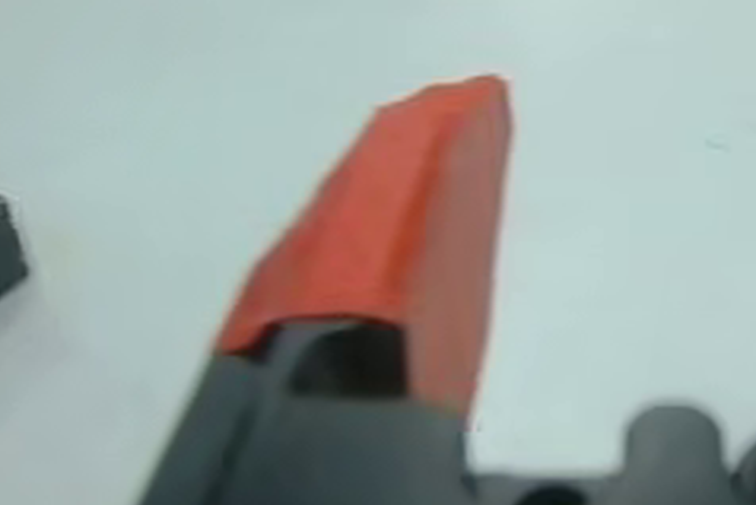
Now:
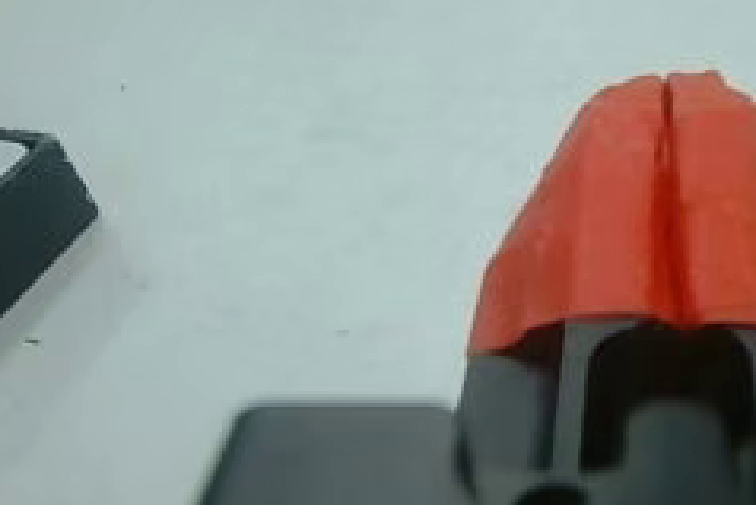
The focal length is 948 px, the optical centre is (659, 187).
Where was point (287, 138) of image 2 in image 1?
[227, 226]
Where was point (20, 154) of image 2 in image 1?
out of view
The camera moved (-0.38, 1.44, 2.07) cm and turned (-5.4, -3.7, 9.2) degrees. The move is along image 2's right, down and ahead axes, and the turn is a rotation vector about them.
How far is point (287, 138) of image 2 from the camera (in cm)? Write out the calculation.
In image 1: (227, 226)
Lens distortion: small
With the camera's turn undone = (227, 226) rotated by (5.4, 3.7, -9.2) degrees = (304, 199)
Disparity in y = 199 - 138 = 61 px
Pixels from centre = 199 - 187 = 12 px
Depth = (focal length * move down - pixels from centre * move ahead) / disparity = (948 * 1.44 - 12 * 2.07) / 61 = (1365.12 - 24.84) / 61 = 1340.28 / 61 = 22.0 cm
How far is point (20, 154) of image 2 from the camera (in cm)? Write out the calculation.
In image 1: out of view, so can't triangulate
Depth ~ 17.9 cm
